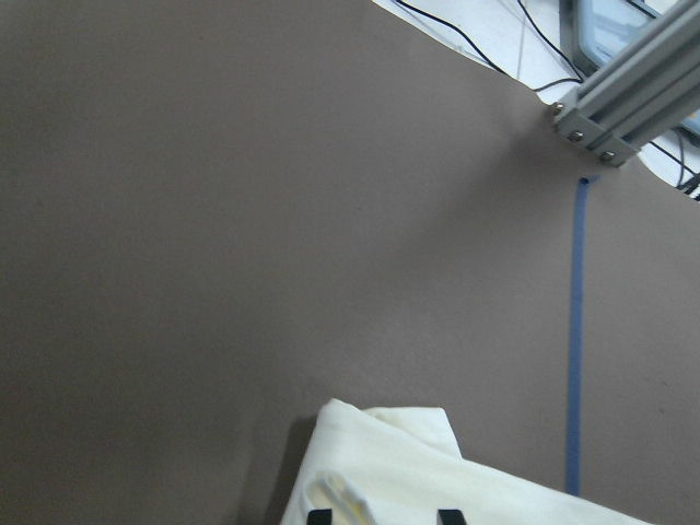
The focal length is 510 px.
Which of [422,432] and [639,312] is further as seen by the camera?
[639,312]

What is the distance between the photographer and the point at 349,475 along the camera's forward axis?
21.1 cm

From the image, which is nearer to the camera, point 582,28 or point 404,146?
point 404,146

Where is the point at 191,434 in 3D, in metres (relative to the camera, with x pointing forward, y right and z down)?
(0.203, -0.063, 0.068)

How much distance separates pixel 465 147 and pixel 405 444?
0.208 metres

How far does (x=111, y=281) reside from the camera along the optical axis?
214 millimetres

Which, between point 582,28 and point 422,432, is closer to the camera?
point 422,432

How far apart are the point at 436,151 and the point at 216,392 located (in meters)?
0.208

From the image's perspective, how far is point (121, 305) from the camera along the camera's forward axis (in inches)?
8.34

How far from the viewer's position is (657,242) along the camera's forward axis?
0.398 metres

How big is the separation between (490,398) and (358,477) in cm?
9.4

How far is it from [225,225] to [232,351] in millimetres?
62

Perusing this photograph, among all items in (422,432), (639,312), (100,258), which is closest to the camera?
(100,258)

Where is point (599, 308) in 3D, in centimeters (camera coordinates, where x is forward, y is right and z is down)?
(33.8, 16.5, 2.9)

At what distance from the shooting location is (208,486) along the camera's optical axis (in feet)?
0.650

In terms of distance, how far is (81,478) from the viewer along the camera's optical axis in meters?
0.182

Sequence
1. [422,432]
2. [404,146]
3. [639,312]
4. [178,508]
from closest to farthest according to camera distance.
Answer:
[178,508]
[422,432]
[404,146]
[639,312]

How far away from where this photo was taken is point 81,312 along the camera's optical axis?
0.205m

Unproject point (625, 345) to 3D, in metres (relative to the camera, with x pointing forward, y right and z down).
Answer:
(0.334, 0.180, 0.052)

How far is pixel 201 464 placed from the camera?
0.658 ft

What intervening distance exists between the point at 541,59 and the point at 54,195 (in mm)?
612

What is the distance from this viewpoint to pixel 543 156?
0.378 metres

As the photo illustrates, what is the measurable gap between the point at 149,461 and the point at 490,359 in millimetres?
179
